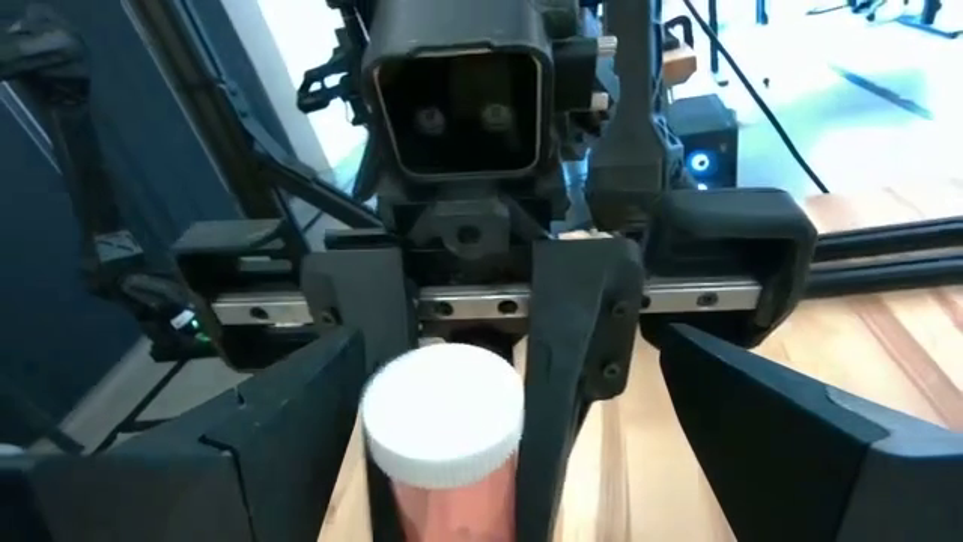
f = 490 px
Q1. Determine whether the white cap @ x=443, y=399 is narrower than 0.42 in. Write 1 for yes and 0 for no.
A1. 0

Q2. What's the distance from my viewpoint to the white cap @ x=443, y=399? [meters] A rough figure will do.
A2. ~0.08 m

